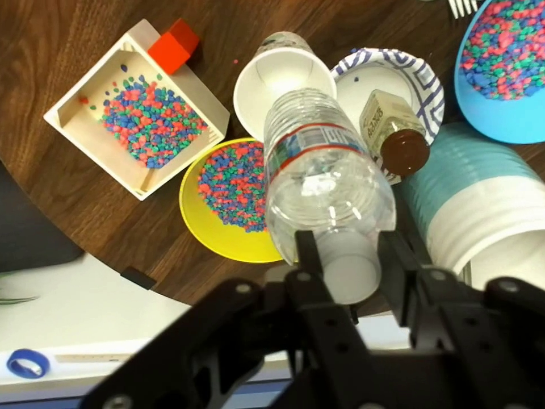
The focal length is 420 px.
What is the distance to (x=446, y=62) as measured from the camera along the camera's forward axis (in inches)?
18.01

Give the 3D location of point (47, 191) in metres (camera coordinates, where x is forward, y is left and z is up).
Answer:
(0.551, 0.297, 0.017)

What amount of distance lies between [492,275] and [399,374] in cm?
44.3

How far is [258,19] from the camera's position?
1.414ft

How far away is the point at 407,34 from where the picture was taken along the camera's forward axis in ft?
1.45

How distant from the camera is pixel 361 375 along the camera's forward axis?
77 millimetres

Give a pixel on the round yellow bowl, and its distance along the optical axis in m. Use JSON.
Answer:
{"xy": [208, 232], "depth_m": 0.526}

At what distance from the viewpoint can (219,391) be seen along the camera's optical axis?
0.345 feet

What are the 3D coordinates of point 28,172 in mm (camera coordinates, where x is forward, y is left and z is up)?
(533, 312, 41)

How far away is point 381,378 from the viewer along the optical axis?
0.08m

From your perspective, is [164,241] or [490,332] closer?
[490,332]

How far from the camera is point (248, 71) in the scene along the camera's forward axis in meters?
0.34

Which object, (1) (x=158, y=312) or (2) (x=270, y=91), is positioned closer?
(2) (x=270, y=91)

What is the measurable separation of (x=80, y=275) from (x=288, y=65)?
1.14 meters

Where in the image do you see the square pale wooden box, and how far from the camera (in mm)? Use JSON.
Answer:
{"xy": [203, 105], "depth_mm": 436}

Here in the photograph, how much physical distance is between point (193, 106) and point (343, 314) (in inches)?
13.99

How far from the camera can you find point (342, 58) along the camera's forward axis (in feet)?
1.49

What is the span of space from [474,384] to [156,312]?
1.14 m

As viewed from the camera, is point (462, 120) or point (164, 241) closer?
point (462, 120)
